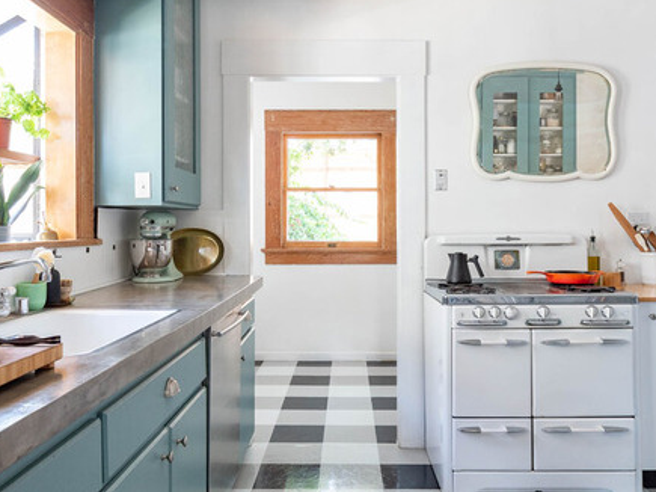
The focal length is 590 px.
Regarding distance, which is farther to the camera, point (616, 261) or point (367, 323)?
point (367, 323)

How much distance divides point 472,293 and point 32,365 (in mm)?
1906

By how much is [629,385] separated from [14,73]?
9.15 feet

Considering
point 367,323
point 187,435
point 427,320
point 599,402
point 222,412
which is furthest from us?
point 367,323

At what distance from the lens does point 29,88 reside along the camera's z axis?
2.35m

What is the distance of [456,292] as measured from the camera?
2577 millimetres

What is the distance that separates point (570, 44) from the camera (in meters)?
3.09

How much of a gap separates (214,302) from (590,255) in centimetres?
202

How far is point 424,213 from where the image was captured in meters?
3.06

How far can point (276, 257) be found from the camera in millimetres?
4946

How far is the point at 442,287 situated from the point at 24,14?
2.06m

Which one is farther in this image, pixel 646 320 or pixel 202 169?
pixel 202 169

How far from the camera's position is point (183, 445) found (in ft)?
5.25

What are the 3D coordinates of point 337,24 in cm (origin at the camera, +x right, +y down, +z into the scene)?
(4, -116, 306)

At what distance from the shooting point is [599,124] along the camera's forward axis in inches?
122

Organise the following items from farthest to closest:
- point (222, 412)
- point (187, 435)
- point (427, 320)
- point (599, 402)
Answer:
point (427, 320) → point (599, 402) → point (222, 412) → point (187, 435)

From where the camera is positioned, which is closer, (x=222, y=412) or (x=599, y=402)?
(x=222, y=412)

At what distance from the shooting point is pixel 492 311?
2459 millimetres

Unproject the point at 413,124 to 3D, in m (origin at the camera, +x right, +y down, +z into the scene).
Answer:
(0.44, -0.63, 3.05)

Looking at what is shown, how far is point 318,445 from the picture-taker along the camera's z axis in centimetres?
304

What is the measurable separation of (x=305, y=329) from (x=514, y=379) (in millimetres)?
2682

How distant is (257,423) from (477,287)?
1.52m

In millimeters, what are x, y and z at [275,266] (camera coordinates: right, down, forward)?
(-454, 169, 4958)
